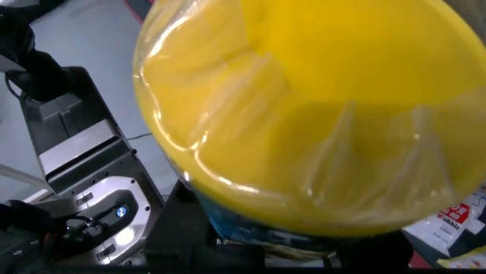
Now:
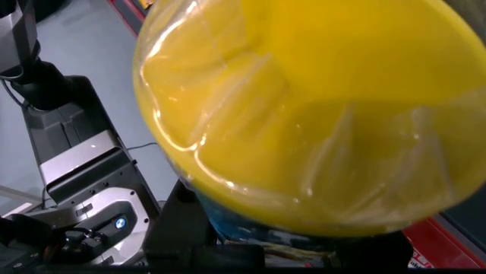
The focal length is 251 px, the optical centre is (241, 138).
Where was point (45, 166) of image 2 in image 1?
[43, 156]
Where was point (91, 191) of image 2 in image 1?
[91, 180]
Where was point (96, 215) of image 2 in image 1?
[97, 203]
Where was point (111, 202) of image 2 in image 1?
[111, 191]
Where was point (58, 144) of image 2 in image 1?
[57, 135]
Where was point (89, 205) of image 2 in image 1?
[90, 194]
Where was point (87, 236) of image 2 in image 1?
[88, 224]
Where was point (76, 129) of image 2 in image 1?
[74, 119]
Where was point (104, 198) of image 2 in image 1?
[104, 187]
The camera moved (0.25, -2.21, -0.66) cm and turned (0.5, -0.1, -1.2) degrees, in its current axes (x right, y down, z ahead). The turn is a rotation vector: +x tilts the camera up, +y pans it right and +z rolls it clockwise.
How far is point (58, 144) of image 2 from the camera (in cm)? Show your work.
In image 1: (57, 135)
Lens distortion: small
With the camera's turn undone = (57, 135) rotated by (-0.5, 0.1, 1.2) degrees = (58, 133)
Disparity in y = 133 - 144 = -11 px
Pixels from centre = 133 - 138 = -5 px
Depth = (focal length * move down - pixels from centre * move ahead) / disparity = (251 * (-2.21) - (-5) * (-0.66)) / (-11) = (-554.71 - 3.3) / (-11) = -558.01 / (-11) = 50.7 cm
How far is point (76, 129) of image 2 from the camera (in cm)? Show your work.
In image 1: (74, 119)
Lens distortion: small
With the camera's turn undone = (74, 119) rotated by (-0.5, 0.1, 1.2) degrees = (75, 118)
Disparity in y = 118 - 129 = -11 px
Pixels from centre = 118 - 138 = -20 px
Depth = (focal length * move down - pixels from centre * move ahead) / disparity = (251 * (-2.21) - (-20) * (-0.66)) / (-11) = (-554.71 - 13.2) / (-11) = -567.91 / (-11) = 51.6 cm
